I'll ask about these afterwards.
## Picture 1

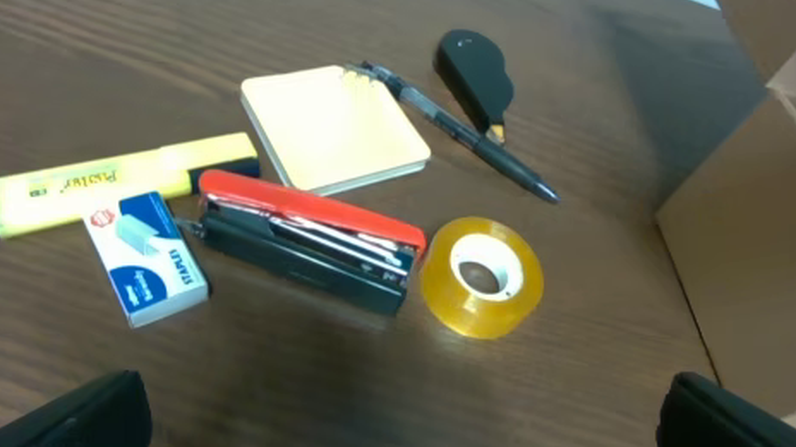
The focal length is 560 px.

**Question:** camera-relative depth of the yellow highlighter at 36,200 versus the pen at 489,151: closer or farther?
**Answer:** closer

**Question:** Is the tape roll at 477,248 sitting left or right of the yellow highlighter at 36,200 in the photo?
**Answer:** right

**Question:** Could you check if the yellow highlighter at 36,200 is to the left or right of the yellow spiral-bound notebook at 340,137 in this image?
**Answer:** left

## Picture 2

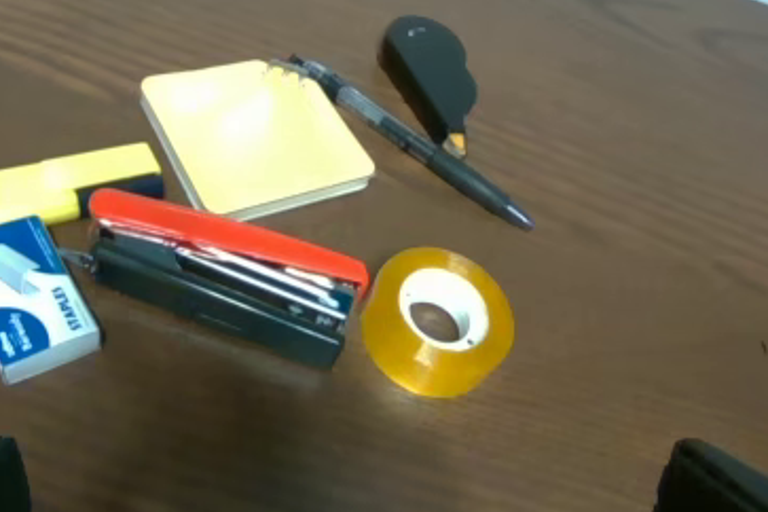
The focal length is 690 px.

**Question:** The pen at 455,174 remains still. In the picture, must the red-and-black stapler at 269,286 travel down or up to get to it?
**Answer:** up

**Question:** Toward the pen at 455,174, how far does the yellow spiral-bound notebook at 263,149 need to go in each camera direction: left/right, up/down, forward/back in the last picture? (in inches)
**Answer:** 3.4 to the right, 0.3 down, 1.2 forward

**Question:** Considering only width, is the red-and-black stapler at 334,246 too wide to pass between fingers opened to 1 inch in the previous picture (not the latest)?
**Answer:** yes

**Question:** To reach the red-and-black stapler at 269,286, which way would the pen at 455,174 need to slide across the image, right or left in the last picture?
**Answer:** left

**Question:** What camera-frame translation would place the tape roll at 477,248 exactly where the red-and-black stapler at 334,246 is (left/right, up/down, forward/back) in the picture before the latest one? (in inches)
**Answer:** 2.6 to the left, 0.1 up, 0.9 back

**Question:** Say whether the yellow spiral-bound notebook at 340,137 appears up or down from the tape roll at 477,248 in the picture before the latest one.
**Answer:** up

